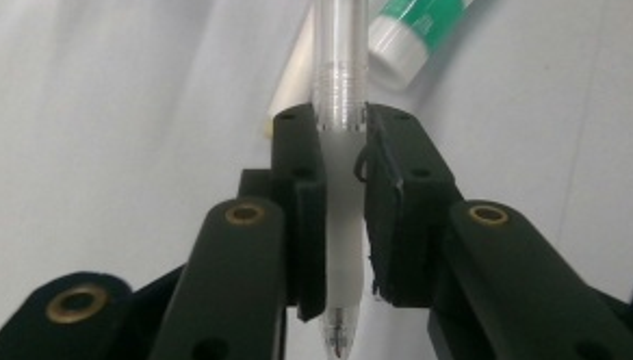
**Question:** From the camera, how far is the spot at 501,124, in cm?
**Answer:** 17.4

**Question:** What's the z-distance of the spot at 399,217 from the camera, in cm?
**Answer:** 8.5

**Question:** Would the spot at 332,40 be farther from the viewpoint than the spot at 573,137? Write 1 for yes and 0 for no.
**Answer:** 0

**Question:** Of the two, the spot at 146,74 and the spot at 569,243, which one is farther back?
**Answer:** spot at 146,74

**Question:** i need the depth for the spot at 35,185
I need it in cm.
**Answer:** 20.0

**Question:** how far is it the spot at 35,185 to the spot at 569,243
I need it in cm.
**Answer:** 21.2

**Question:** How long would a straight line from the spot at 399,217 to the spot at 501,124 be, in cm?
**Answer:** 10.7

